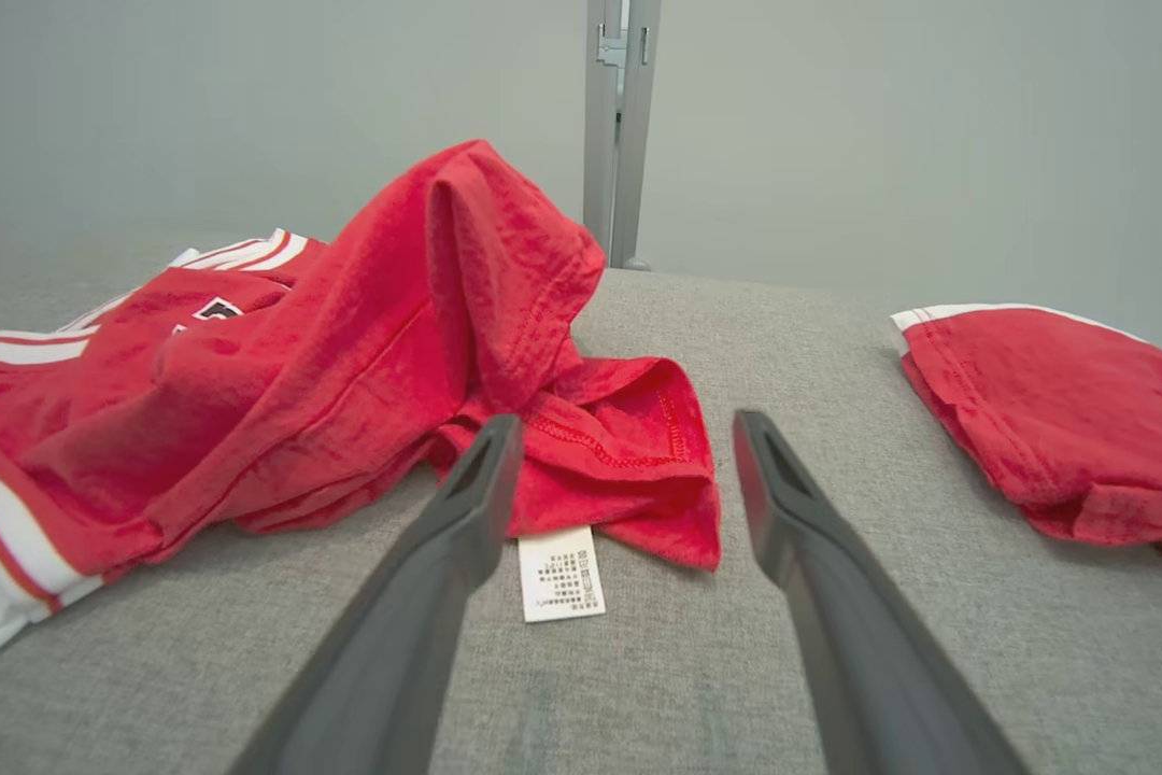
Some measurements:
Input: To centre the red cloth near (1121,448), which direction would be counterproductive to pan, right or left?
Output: left
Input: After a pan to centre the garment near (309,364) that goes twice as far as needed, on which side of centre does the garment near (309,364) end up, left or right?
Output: right
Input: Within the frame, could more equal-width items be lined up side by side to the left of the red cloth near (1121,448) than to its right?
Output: yes
